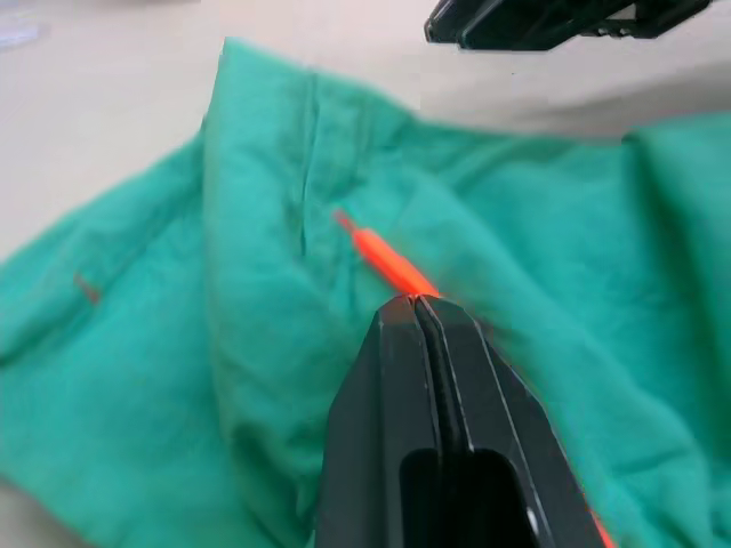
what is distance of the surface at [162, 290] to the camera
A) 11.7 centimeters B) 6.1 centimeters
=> A)
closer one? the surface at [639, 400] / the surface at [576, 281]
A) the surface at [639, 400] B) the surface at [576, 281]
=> A)
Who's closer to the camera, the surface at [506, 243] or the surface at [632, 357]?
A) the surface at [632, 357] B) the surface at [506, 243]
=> A)
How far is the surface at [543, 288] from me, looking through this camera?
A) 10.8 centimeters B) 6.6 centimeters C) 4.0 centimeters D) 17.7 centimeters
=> A)
